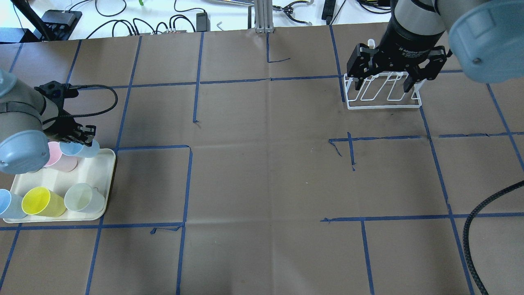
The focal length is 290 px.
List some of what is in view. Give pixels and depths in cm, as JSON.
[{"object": "aluminium frame post", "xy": [263, 23], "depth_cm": 102.9}, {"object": "white wire cup rack", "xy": [383, 91], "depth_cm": 93.7}, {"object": "black braided cable", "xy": [466, 232], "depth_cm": 32.5}, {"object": "yellow plastic cup", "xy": [38, 200], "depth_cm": 80.2}]
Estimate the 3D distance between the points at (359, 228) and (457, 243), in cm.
24.7
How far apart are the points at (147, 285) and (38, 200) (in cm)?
39.7
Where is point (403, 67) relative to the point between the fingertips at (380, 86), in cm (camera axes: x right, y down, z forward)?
0.2, -1.4, -8.6
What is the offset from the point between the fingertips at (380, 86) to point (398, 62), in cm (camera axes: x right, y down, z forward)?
-2.2, -1.2, -12.0
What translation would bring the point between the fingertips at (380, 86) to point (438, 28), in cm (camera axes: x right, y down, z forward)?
-0.1, -3.6, -18.5
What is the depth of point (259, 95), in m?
0.957
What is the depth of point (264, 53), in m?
1.034
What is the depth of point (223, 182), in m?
0.840
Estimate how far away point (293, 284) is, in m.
0.718
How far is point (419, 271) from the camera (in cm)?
71.9
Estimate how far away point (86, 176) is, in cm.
86.8
